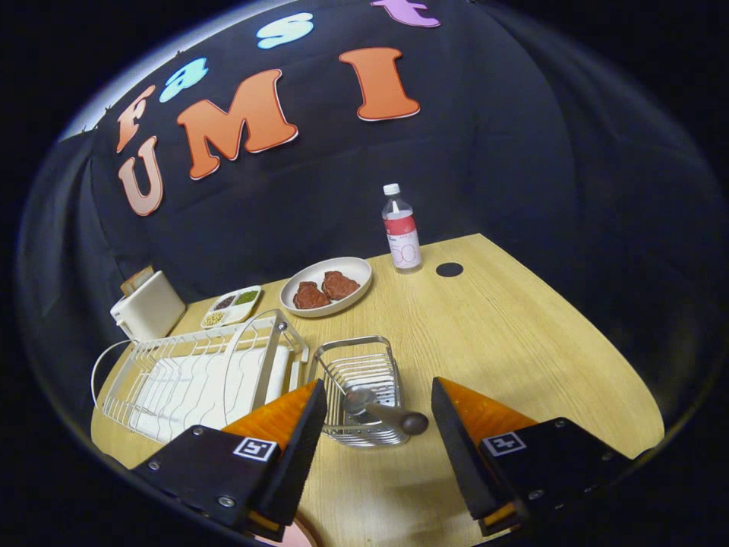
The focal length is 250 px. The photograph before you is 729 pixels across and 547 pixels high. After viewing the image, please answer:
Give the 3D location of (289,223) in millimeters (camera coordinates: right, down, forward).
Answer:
(-195, -149, 617)

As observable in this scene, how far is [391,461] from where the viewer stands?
0.505 ft

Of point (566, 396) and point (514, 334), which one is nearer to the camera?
point (566, 396)

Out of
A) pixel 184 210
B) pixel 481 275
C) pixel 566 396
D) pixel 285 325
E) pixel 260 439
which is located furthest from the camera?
pixel 184 210

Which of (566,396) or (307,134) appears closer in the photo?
(566,396)

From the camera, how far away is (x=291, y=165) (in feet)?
1.754

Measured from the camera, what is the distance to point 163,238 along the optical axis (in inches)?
25.47

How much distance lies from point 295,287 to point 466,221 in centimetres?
45.7

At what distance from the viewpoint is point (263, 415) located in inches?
3.72

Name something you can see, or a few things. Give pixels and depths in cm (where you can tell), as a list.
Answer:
- small wire cutlery basket (361, 380)
- clear plastic bottle (401, 229)
- white toaster (148, 308)
- light wooden table (526, 357): 22.4 cm
- white wire dish rack (200, 376)
- metal spoon (383, 412)

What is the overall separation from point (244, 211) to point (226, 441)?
0.660 meters

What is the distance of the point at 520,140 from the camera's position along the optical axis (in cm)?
45.8

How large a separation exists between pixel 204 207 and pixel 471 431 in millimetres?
783

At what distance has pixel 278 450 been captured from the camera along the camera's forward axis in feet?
0.212

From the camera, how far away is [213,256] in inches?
26.58

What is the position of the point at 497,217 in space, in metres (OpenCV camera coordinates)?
(0.347, -0.173, 0.577)

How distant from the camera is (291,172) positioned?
0.544 meters

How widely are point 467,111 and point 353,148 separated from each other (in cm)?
30.6
